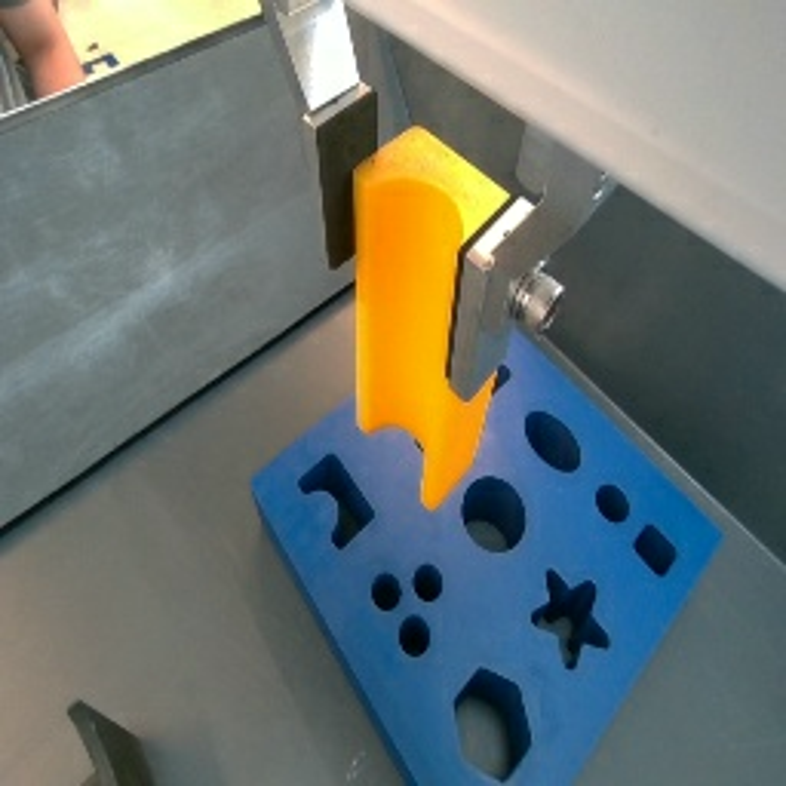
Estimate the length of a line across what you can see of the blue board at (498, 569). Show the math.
True size ~ 23.9 cm
Opposite edges: (342, 657), (664, 478)
Apparent size = sqrt((664 - 342)**2 + (657 - 478)**2) = 368 px
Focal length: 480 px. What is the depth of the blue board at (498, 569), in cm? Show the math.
Depth = focal length * true size / apparent size = 480 * 23.9 / 368 = 31.2 cm
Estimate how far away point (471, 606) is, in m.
0.293
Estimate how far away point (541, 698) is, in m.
0.268
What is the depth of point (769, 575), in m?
0.353
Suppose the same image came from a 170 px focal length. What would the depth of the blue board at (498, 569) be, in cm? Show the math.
Depth = focal length * true size / apparent size = 170 * 23.9 / 368 = 11.0 cm
